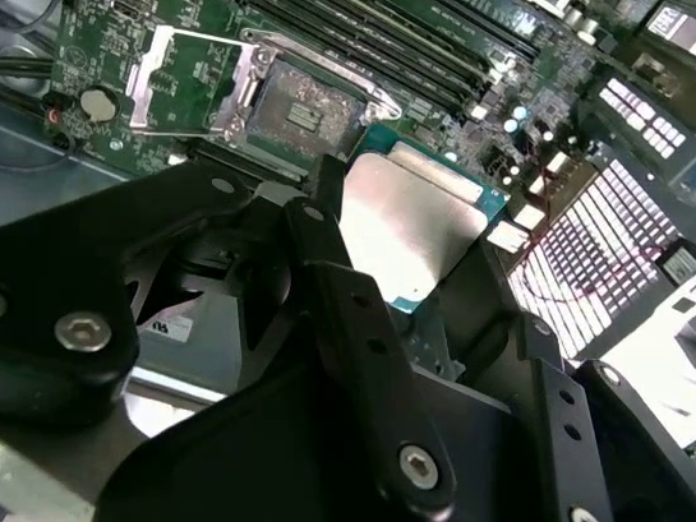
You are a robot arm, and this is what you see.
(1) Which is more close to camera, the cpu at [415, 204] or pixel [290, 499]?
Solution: Pixel [290, 499] is closest.
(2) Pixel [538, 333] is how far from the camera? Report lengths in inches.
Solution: Somewhere near 4.7 in.
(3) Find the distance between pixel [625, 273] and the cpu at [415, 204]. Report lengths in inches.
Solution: 5.7 in or so.
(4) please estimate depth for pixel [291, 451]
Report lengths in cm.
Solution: Estimated at 6.9 cm.
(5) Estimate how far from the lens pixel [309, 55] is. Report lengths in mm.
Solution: Somewhere near 288 mm.
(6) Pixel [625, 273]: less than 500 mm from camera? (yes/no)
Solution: Yes.
